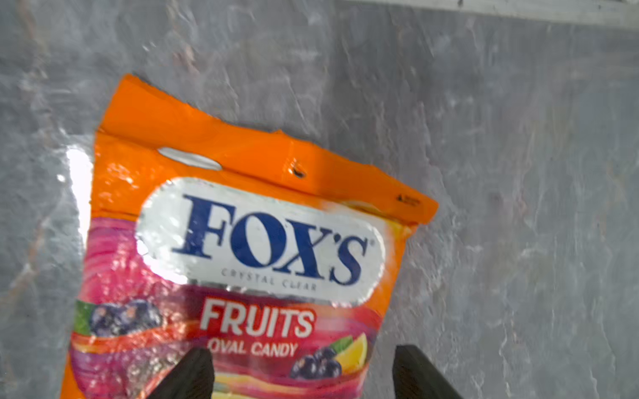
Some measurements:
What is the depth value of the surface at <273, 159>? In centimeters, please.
10.8 centimeters, roughly.
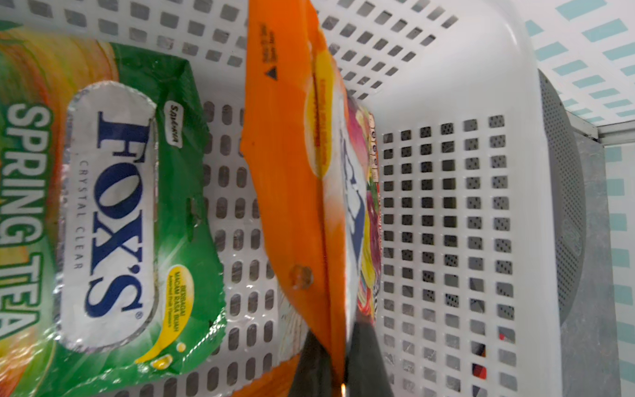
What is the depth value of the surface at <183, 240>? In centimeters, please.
14.5 centimeters, roughly.
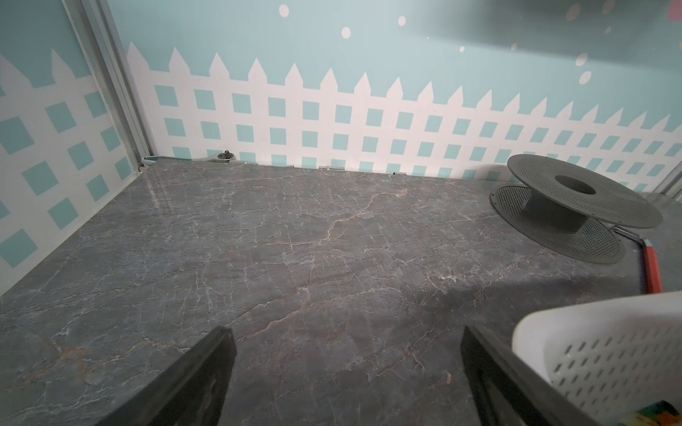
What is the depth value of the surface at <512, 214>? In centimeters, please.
40.4 centimeters, roughly.
